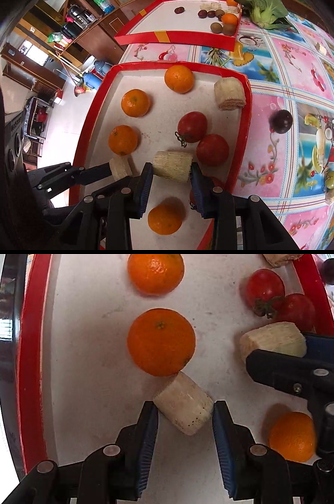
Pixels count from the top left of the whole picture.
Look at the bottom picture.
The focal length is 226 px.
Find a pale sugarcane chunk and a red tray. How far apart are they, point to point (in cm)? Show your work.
Pale sugarcane chunk: pixel (183, 409), depth ≈ 10.9 cm
Red tray: pixel (28, 343), depth ≈ 10.0 cm
Offset across the image ≈ 8.9 cm
Depth offset = 10.9 - 10.0 = 0.9 cm
Straight-line distance = √(offset across the image² + depth offset²) = √(8.9² + 0.9²) = 8.9 cm
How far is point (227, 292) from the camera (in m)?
0.16
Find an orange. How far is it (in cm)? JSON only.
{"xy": [161, 342], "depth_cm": 10.9}
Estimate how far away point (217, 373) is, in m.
0.14
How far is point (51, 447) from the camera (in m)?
0.11
